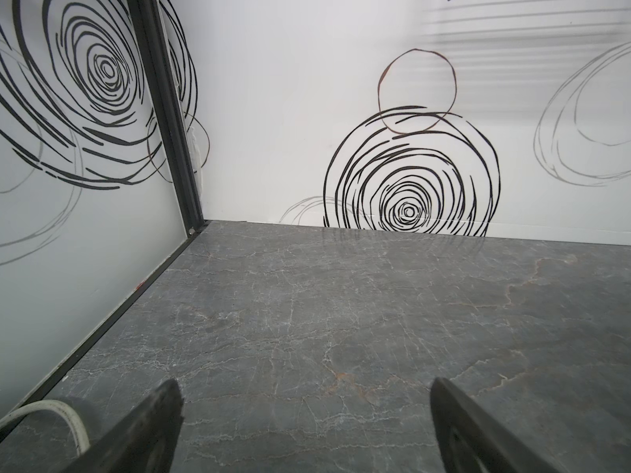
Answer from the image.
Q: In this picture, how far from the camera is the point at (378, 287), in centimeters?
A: Close to 35.6 cm.
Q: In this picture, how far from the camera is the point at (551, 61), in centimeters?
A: Close to 40.0 cm.
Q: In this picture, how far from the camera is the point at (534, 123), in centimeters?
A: Close to 43.7 cm.
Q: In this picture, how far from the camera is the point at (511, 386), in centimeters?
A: Close to 24.6 cm.
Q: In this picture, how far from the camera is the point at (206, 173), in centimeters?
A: Close to 53.5 cm.
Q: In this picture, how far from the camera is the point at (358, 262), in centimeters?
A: Close to 40.4 cm.
